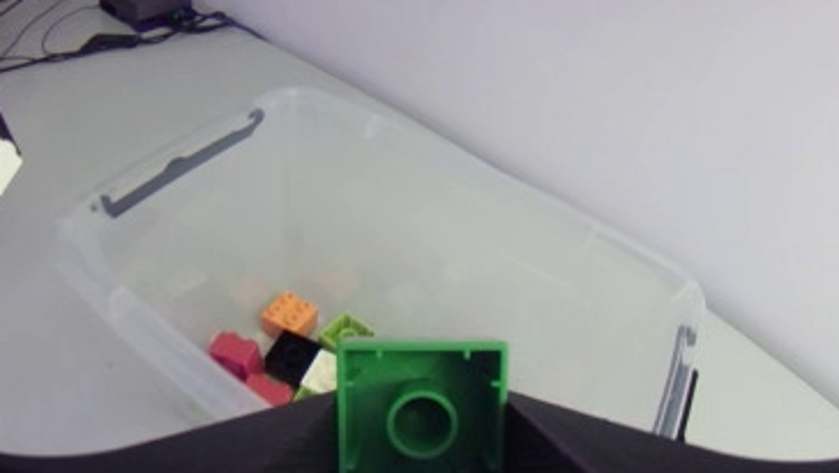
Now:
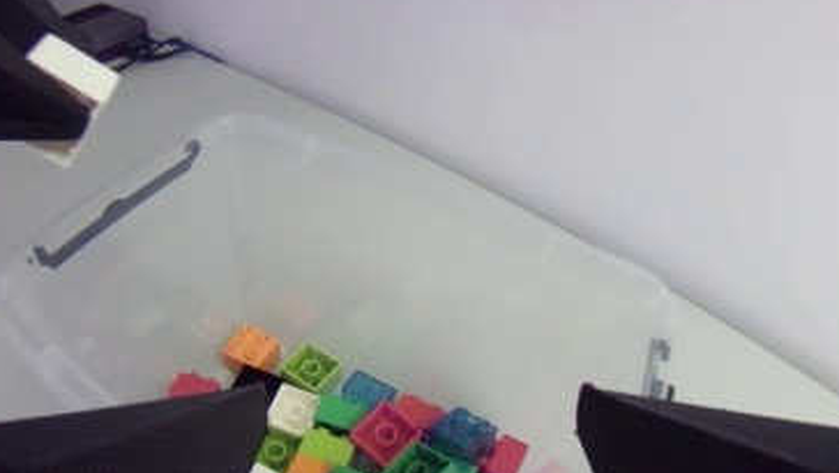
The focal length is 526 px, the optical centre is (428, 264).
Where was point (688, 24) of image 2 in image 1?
[725, 40]
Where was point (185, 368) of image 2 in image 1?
[225, 327]
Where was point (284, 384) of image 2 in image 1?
[322, 350]
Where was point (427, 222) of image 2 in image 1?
[478, 203]
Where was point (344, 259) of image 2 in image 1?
[392, 233]
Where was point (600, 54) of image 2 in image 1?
[639, 61]
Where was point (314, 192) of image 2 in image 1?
[370, 168]
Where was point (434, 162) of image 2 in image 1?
[469, 153]
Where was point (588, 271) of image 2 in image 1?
[625, 259]
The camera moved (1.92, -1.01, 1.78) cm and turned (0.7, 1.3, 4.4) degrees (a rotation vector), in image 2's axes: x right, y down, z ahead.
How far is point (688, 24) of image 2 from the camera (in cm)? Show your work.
Match in image 1: (725, 40)
Lens distortion: too large to triangulate
Depth ≈ 37.0 cm
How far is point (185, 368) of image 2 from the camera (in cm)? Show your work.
Match in image 1: (225, 327)
Lens distortion: too large to triangulate
Depth ≈ 33.1 cm
